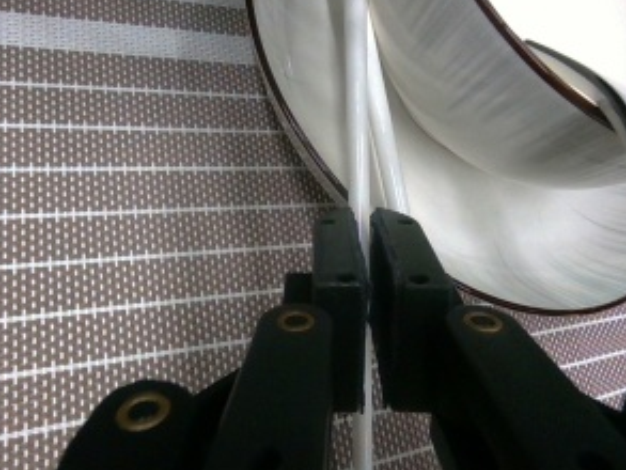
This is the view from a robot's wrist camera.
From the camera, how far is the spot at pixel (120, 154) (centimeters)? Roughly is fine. Around 13cm.
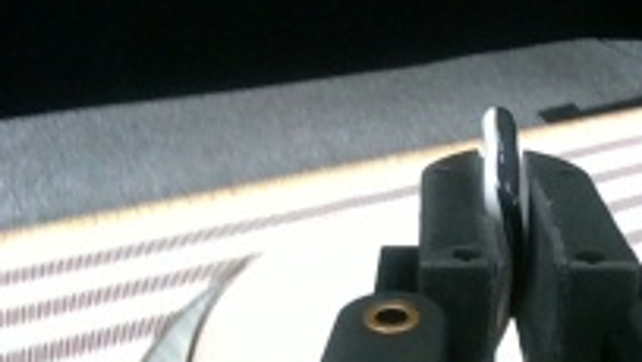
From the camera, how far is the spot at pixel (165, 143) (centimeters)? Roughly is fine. Around 130cm.
